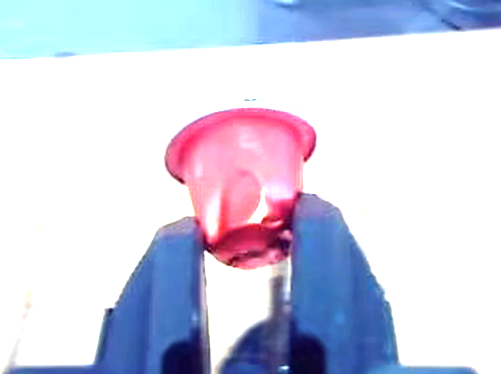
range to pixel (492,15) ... 181.3 centimeters
